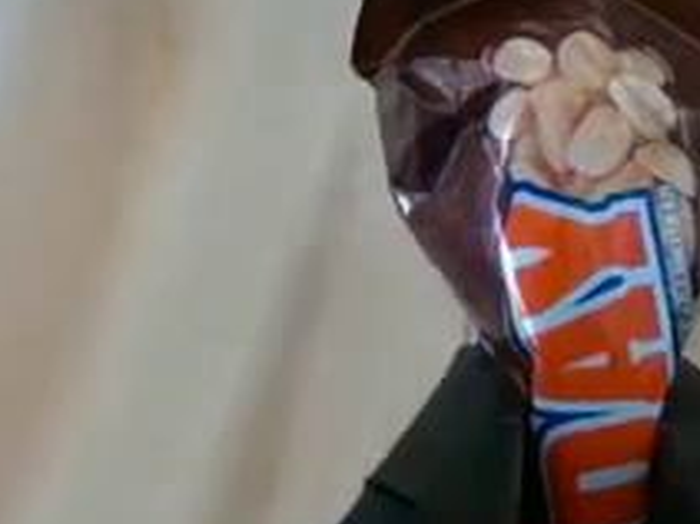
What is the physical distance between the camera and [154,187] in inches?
10.92

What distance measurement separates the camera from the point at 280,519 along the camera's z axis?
0.273m

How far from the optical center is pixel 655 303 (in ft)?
0.277

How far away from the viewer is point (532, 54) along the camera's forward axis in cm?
8.6

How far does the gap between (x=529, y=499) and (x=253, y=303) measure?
0.632ft

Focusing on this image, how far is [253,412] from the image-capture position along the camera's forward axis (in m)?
0.274

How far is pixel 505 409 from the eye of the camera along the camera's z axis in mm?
90

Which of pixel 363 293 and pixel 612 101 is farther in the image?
pixel 363 293

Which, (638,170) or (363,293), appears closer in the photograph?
(638,170)

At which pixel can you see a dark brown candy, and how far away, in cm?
(575, 240), 8.4 cm

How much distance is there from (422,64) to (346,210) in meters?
0.186

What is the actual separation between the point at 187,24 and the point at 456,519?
0.740 feet

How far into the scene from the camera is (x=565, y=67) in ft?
0.281

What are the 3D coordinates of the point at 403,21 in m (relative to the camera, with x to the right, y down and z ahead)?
(0.005, -0.020, 0.089)

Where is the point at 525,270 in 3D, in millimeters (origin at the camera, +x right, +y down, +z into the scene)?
(14, 1, 85)

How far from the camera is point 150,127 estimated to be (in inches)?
10.93
